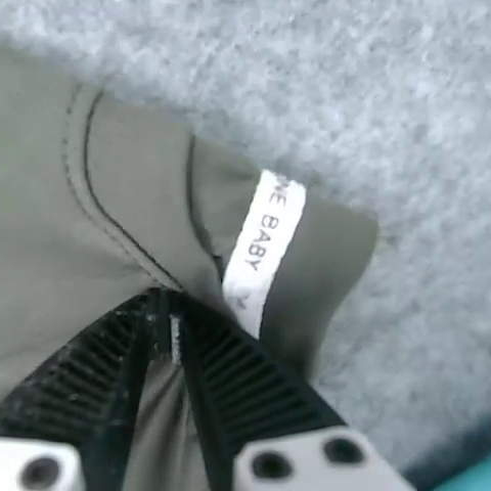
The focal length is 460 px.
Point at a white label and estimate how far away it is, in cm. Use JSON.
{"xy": [262, 251], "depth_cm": 11.4}
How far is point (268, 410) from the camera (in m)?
0.088
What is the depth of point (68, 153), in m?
0.104
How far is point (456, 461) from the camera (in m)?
0.144
